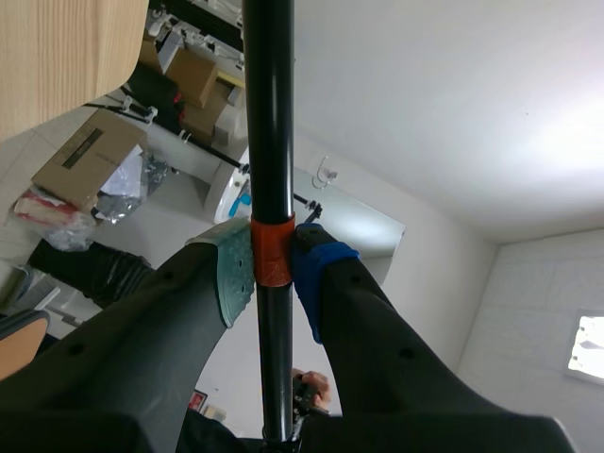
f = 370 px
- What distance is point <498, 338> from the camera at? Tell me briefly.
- Point <498, 338> sits 2225 millimeters from the camera.
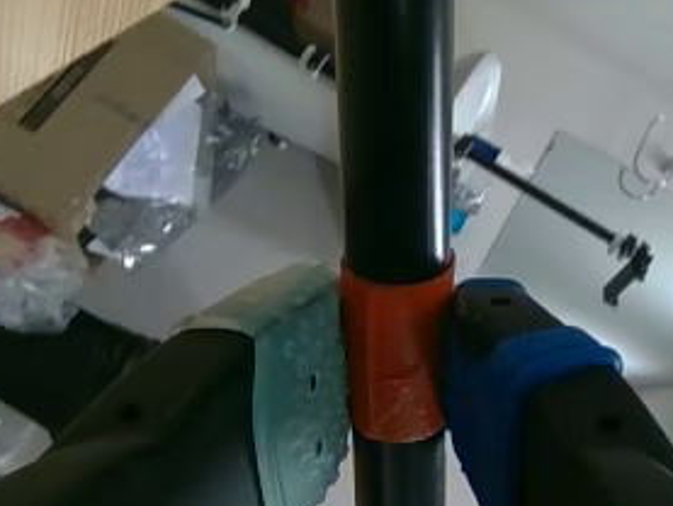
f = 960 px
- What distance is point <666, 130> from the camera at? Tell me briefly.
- Point <666, 130> sits 2344 millimeters from the camera.
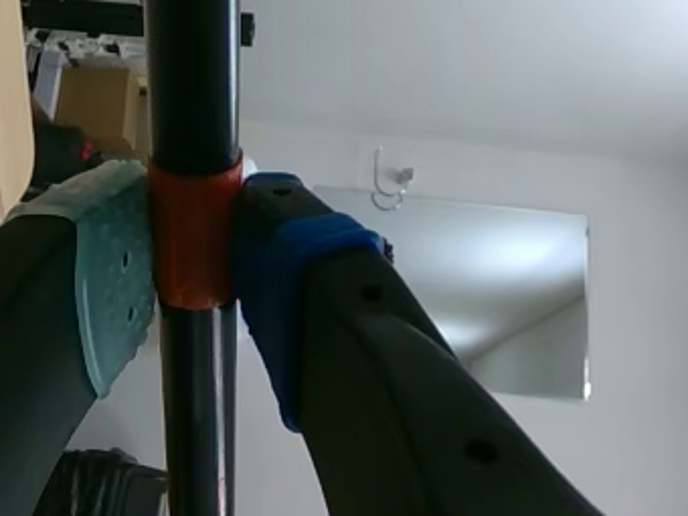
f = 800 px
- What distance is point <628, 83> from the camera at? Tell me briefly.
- Point <628, 83> sits 2236 millimeters from the camera.
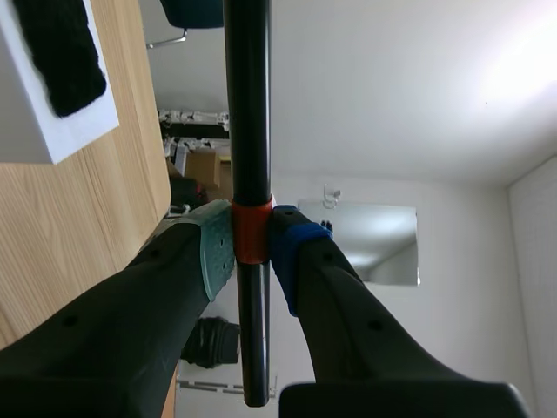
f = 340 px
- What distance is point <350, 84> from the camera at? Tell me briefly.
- Point <350, 84> sits 1675 millimeters from the camera.
